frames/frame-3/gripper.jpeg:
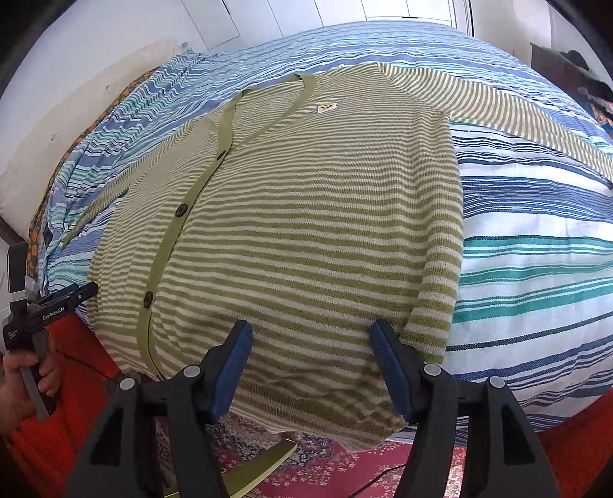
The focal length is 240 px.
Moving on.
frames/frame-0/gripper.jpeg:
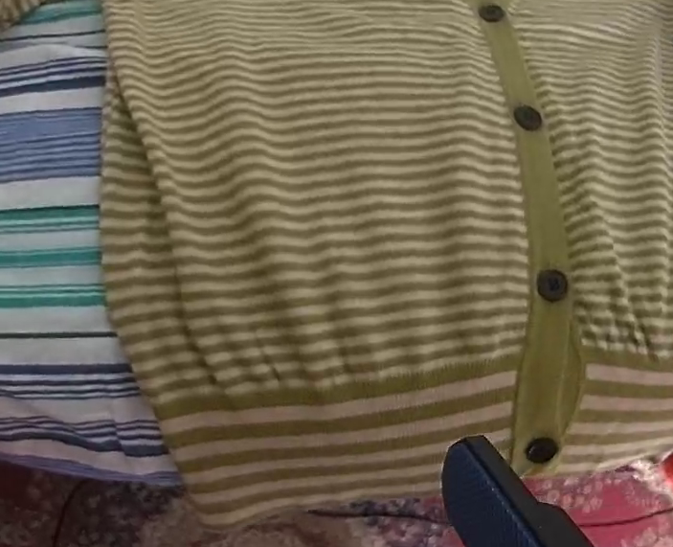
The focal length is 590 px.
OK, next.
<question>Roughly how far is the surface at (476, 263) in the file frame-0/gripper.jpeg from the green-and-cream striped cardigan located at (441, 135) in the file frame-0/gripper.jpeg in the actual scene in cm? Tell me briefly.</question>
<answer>Straight line: 6.5 centimetres.</answer>
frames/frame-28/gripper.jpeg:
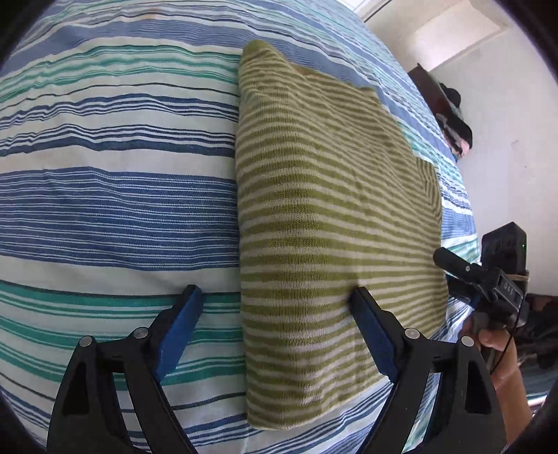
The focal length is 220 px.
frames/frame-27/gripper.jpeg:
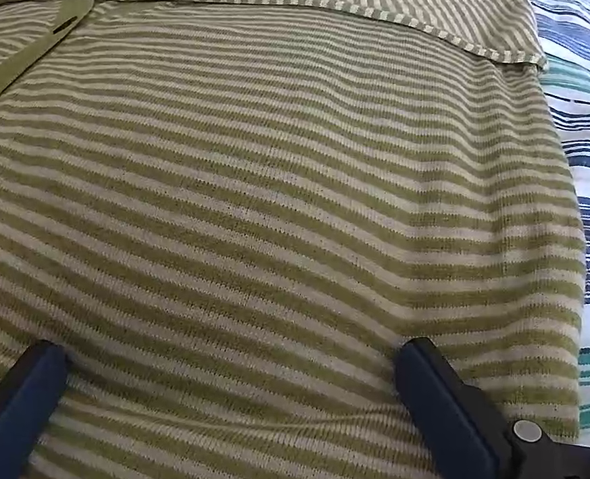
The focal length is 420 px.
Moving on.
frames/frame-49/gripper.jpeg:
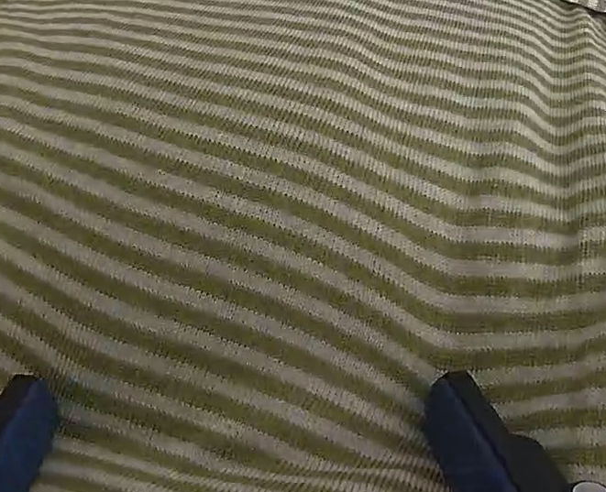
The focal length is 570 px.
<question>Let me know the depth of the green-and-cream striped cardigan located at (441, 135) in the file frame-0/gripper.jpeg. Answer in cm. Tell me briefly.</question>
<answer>Looks like 27.6 centimetres.</answer>
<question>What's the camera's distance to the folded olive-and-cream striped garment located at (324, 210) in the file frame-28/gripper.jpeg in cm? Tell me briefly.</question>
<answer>Roughly 10.4 centimetres from the viewpoint.</answer>
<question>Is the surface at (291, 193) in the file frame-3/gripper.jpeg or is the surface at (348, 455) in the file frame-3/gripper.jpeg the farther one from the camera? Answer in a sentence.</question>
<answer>The more distant is the surface at (348, 455) in the file frame-3/gripper.jpeg.</answer>
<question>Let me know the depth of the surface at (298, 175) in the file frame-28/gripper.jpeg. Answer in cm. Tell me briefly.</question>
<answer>10.1 centimetres or so.</answer>
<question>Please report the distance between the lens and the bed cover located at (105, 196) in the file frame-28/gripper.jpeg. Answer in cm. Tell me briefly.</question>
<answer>Maybe 8.0 centimetres.</answer>
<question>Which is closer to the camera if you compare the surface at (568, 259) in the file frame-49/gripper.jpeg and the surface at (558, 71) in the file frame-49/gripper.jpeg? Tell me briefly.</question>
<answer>Going with the surface at (568, 259) in the file frame-49/gripper.jpeg.</answer>
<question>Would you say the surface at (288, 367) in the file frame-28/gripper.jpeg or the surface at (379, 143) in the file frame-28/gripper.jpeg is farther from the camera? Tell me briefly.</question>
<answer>Probably the surface at (379, 143) in the file frame-28/gripper.jpeg.</answer>
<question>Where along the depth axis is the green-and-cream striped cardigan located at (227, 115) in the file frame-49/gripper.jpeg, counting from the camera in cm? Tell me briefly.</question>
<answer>13.1 centimetres or so.</answer>
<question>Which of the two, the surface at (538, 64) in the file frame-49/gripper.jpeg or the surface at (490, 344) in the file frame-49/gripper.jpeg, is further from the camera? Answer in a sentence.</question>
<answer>The surface at (538, 64) in the file frame-49/gripper.jpeg is further.</answer>
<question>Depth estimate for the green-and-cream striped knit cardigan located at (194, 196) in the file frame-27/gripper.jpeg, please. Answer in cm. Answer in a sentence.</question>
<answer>Its depth is about 11.2 centimetres.</answer>
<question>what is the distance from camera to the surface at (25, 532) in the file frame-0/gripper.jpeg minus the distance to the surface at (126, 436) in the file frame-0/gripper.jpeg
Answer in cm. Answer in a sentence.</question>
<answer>The surface at (25, 532) in the file frame-0/gripper.jpeg is farther by 34.2 centimetres.</answer>
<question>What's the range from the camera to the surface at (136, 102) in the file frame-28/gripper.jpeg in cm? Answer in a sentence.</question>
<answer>The camera is 9.5 centimetres from the surface at (136, 102) in the file frame-28/gripper.jpeg.</answer>
